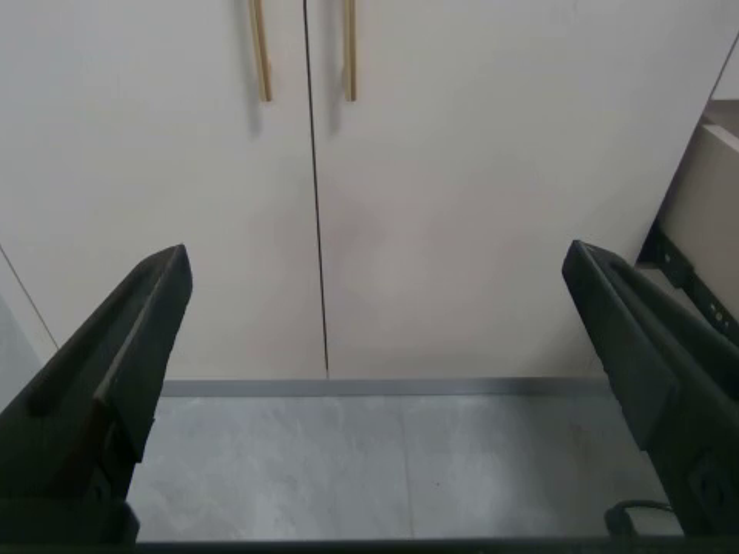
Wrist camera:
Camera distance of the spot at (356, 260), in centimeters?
about 64.9 centimeters
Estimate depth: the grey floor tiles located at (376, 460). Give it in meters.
about 0.838 meters
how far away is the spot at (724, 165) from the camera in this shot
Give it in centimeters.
about 53.9 centimeters
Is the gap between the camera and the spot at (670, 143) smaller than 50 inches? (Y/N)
Y
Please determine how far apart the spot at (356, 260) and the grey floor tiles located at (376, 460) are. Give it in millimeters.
about 376 millimeters
